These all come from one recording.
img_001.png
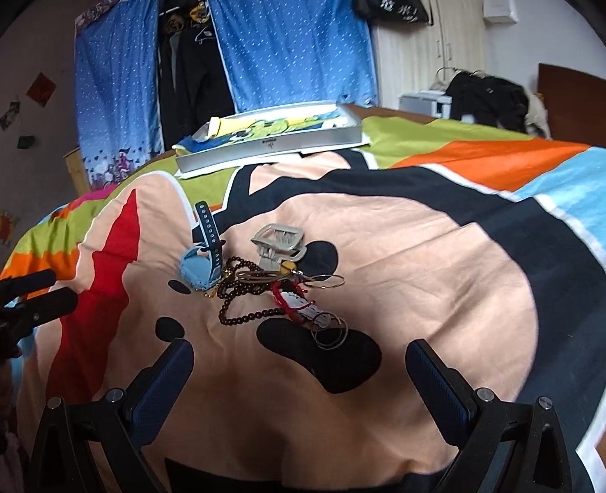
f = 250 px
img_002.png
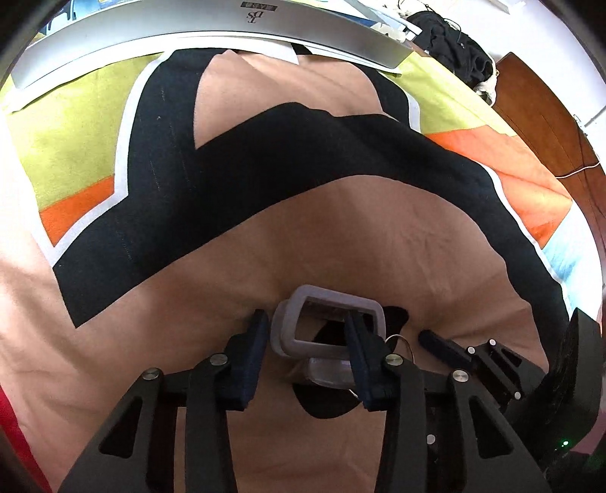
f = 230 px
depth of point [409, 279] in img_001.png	21.1 centimeters.
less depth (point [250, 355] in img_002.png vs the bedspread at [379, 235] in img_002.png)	Point [250, 355] in img_002.png.
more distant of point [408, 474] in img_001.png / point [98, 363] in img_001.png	Point [98, 363] in img_001.png.
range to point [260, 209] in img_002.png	11.6 centimeters.
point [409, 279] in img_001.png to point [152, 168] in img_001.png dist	53.1 centimeters.
